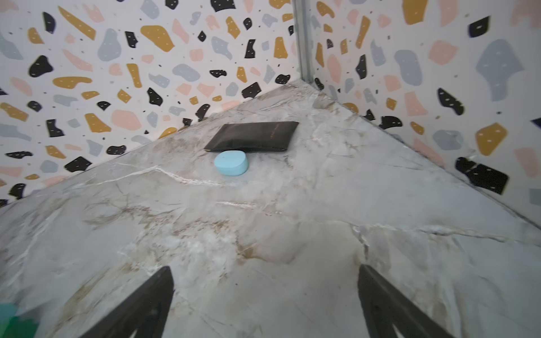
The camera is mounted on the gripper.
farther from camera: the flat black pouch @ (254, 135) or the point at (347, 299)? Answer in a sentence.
The flat black pouch @ (254, 135) lies farther out.

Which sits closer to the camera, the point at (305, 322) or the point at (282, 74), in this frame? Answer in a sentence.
The point at (305, 322) is closest.

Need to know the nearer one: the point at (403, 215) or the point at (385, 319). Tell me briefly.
The point at (385, 319), by the look of it.

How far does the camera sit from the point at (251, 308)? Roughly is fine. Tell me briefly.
Estimated at 195 mm.

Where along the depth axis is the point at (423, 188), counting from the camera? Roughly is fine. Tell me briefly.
Depth: 237 mm.

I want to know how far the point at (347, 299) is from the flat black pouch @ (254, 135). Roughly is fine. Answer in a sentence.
It comes to 263 mm.

